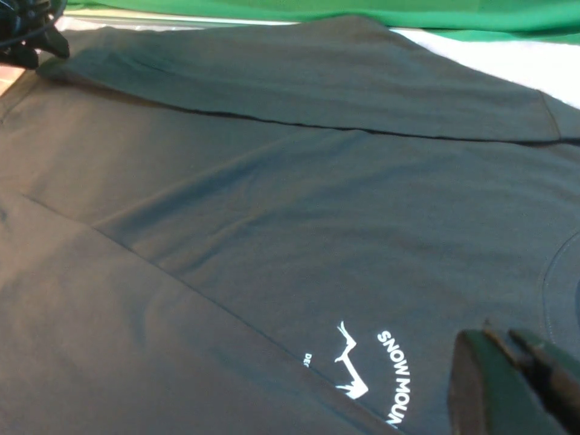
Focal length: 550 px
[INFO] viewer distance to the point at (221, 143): 54.5 cm.
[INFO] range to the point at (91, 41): 69.6 cm.
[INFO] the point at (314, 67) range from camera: 59.5 cm.
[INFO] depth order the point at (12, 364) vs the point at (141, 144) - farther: The point at (141, 144).
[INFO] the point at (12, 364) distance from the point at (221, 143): 26.6 cm.
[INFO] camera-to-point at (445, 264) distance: 42.1 cm.
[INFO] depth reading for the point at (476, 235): 43.2 cm.
